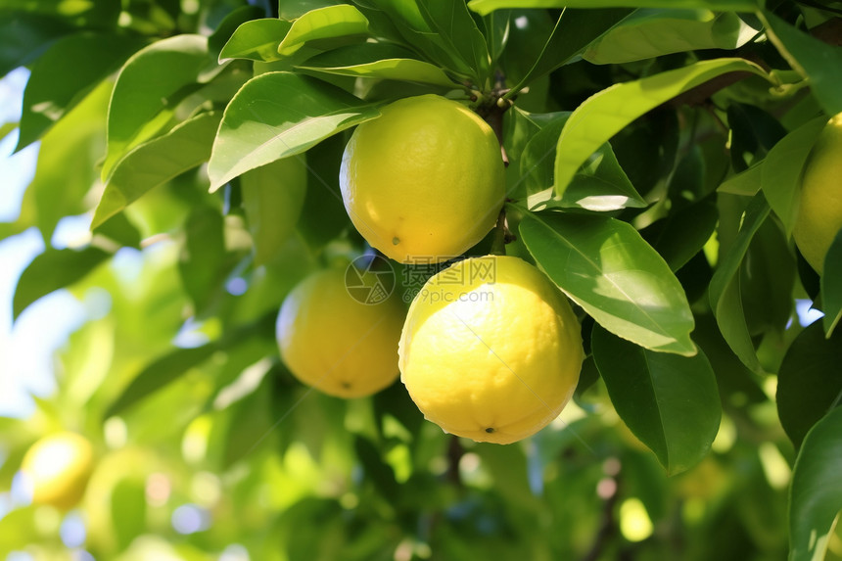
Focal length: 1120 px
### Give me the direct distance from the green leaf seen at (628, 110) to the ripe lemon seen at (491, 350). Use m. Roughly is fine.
0.11 metres.

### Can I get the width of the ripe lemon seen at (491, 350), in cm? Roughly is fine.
7 centimetres.

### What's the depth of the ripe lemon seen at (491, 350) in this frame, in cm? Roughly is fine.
44 centimetres.

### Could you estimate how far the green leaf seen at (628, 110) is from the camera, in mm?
388 millimetres.

